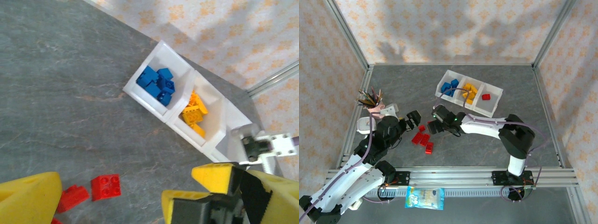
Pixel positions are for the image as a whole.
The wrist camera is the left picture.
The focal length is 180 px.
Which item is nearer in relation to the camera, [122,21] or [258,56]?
[122,21]

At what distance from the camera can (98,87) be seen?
388 mm

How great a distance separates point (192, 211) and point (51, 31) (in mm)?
423

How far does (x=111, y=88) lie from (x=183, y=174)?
24.8cm

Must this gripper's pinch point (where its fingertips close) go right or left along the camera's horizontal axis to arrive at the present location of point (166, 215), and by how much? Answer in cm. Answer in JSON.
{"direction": "right", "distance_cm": 2.0}

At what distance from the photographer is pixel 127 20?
56.9cm

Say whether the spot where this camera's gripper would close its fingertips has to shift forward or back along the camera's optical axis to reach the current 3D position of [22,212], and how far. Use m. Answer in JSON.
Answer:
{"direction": "back", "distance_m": 0.022}

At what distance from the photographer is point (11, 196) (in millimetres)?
69

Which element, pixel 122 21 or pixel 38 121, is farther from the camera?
pixel 122 21

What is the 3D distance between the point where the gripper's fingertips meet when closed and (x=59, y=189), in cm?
4.8

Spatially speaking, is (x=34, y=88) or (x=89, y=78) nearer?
(x=34, y=88)

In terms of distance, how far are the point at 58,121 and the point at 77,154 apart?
0.07m

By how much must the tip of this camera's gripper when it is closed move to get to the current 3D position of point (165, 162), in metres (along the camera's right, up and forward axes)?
(0.037, -0.073, 0.300)

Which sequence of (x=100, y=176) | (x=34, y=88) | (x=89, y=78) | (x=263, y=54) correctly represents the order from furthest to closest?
1. (x=263, y=54)
2. (x=89, y=78)
3. (x=34, y=88)
4. (x=100, y=176)

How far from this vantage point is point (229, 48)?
0.69 metres

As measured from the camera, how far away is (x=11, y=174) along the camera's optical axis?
0.24 metres

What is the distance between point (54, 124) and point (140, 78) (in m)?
0.21

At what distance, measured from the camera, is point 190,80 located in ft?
1.50

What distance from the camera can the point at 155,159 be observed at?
38.3cm

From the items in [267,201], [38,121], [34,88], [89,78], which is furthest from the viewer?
[89,78]

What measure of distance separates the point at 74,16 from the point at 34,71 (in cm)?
20.6

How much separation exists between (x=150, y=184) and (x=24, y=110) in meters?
0.25

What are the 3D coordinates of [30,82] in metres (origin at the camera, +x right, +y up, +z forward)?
(-0.200, 0.052, 0.312)

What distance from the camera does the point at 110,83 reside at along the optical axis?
0.41 meters

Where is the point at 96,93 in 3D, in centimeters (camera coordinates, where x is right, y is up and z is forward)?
(-10.4, 3.9, 37.8)

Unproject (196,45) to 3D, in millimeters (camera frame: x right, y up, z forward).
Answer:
(183, 249, 674)

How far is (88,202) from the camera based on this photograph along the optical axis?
277 millimetres
